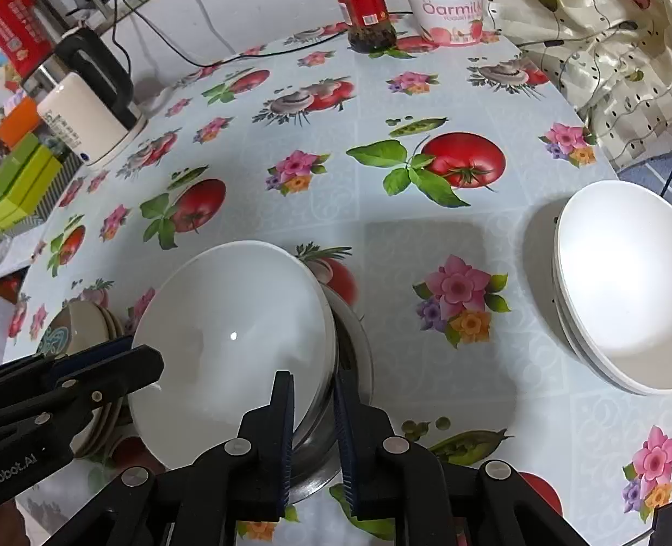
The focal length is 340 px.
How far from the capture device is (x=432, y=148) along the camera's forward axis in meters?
0.253

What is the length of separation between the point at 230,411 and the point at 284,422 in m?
0.086

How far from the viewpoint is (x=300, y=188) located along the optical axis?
0.884 feet

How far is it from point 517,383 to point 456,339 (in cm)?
4.3

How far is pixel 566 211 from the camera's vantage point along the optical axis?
13.0cm

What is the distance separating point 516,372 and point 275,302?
13.5 cm

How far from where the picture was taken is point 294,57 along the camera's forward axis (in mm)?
430

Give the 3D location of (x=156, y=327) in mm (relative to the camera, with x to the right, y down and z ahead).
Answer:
(-96, 29, 160)

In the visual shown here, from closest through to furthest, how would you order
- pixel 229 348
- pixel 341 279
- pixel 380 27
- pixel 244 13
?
pixel 229 348 < pixel 341 279 < pixel 380 27 < pixel 244 13

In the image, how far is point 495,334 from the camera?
17.2 centimetres

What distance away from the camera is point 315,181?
0.268 m

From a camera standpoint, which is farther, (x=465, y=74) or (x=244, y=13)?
(x=244, y=13)

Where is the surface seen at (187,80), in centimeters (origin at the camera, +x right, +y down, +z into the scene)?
(-28.1, -38.7, 53.3)

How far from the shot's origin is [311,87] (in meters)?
0.359

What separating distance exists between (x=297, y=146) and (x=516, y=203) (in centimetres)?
20.0

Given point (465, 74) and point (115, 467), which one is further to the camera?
point (465, 74)

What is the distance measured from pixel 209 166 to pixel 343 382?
303 millimetres

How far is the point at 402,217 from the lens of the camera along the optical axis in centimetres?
22.7

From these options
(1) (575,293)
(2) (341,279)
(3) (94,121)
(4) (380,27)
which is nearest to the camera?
(1) (575,293)

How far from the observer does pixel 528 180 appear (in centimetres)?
21.4

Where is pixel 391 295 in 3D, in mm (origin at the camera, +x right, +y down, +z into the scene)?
(34, 13, 201)

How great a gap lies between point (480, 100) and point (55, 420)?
0.377 m

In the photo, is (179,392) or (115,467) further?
(115,467)
